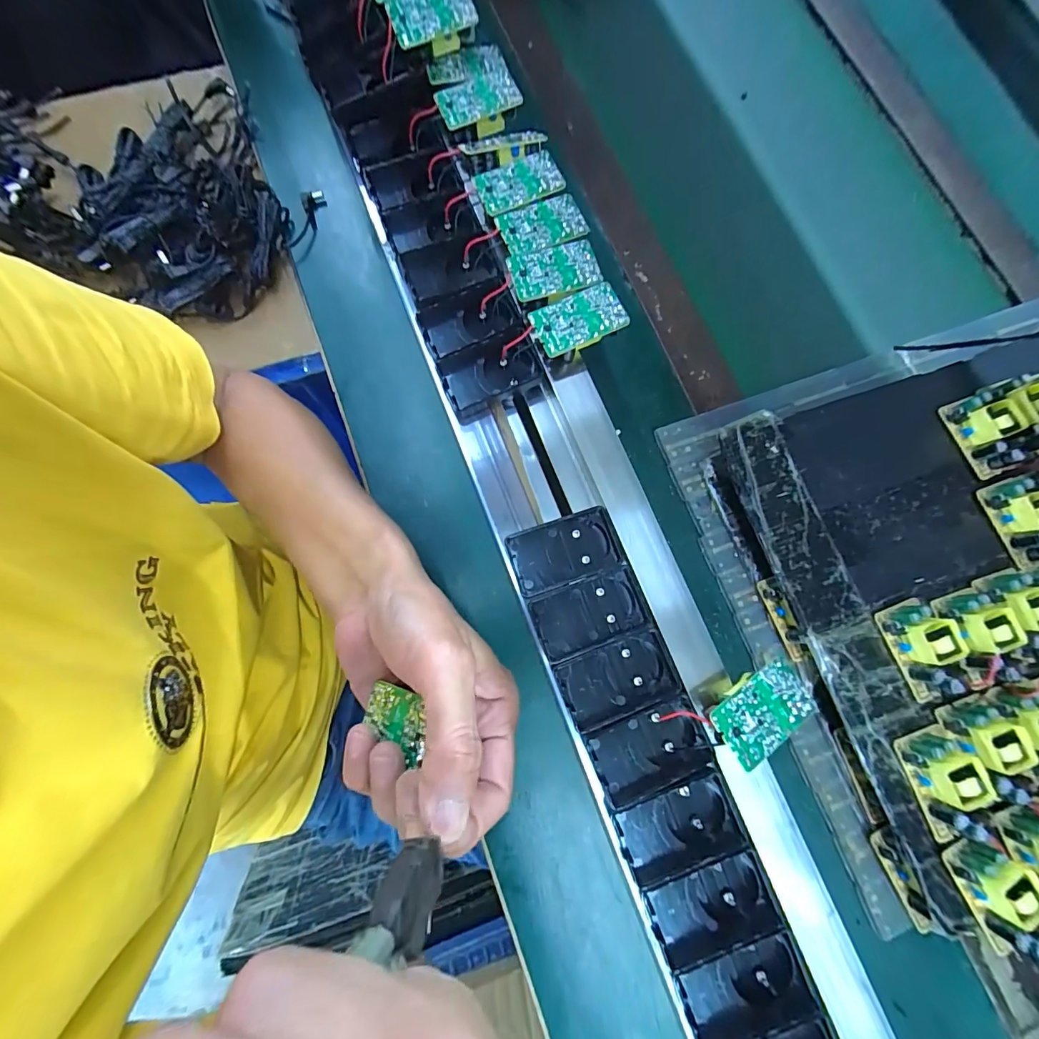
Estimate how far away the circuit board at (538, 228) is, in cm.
33.2
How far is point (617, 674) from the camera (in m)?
0.275
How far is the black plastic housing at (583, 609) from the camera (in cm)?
29.4
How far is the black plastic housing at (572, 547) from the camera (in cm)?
30.1
